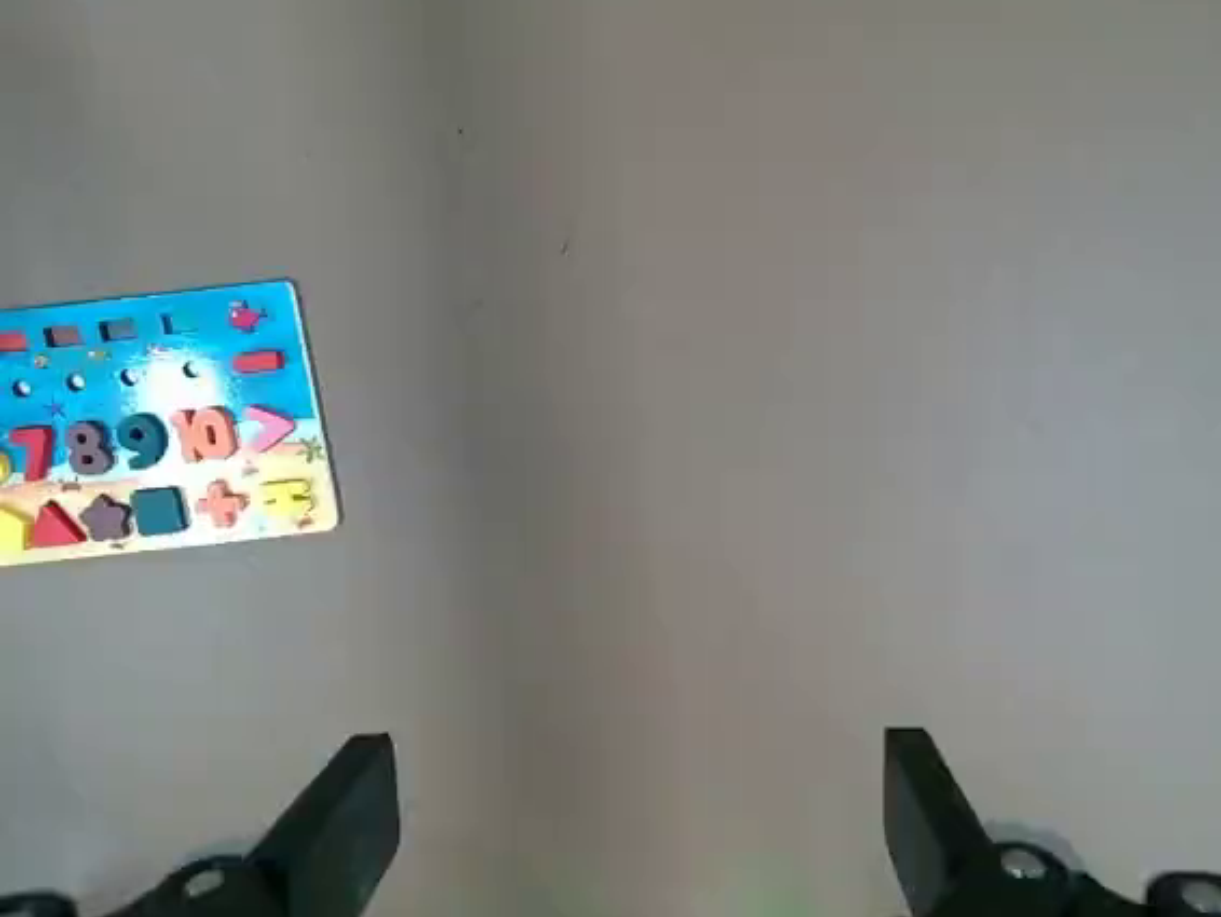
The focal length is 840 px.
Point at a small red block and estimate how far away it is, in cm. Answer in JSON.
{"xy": [270, 361], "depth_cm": 57.8}
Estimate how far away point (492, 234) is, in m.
0.56
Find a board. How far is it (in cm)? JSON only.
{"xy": [160, 415], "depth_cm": 58.5}
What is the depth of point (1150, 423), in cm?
58.5
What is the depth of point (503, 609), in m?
0.61
